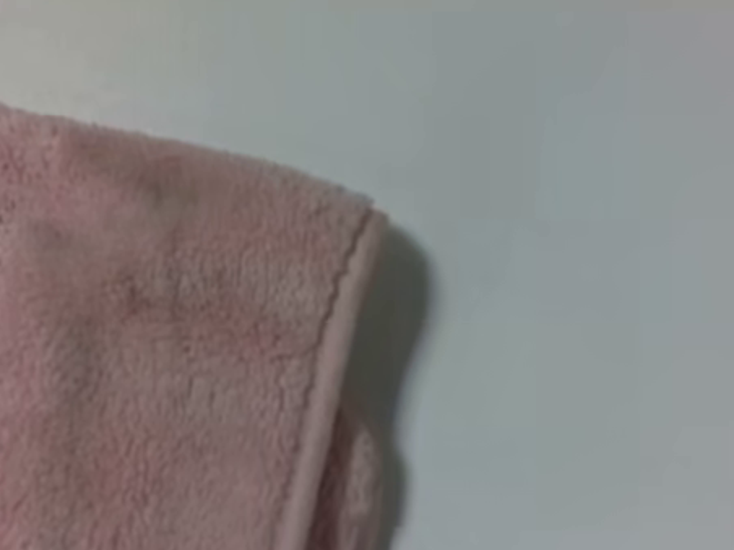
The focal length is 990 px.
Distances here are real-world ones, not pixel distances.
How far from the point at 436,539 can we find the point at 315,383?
51 millimetres

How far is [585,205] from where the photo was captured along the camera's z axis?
25.6 centimetres

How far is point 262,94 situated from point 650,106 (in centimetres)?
10.2

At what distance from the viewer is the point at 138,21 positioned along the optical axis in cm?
26.7

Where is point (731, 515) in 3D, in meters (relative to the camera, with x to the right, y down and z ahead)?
(0.085, 0.056, 0.235)

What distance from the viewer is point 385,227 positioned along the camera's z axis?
0.229 metres

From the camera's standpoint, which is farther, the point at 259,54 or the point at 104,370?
the point at 259,54

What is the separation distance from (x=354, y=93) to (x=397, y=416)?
8.6 centimetres

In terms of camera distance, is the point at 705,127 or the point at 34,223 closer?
the point at 34,223

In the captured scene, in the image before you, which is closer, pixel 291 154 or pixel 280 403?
pixel 280 403

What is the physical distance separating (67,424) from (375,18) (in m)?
0.135

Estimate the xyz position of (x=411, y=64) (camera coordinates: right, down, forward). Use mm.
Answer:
(12, -56, 266)

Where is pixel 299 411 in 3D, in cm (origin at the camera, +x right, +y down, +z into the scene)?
(-1.4, 2.9, 20.8)

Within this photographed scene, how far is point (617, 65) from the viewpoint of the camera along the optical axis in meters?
0.267

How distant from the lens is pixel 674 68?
0.268m

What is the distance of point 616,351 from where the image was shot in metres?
0.245

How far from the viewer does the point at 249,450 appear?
0.676ft

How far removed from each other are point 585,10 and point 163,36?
11.4cm

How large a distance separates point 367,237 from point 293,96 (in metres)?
0.060

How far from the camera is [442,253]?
0.823ft

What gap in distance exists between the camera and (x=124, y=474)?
0.675ft
